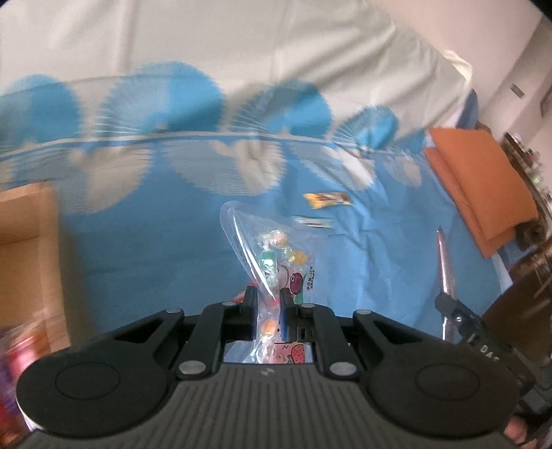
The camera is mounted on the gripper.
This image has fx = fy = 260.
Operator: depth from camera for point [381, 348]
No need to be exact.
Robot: approximately 7 cm
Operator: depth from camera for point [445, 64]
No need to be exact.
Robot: approximately 64 cm
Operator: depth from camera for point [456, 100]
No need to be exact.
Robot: approximately 78 cm
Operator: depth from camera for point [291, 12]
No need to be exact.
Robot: approximately 40 cm
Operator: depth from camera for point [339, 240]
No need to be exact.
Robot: approximately 51 cm
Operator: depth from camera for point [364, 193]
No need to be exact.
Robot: approximately 62 cm
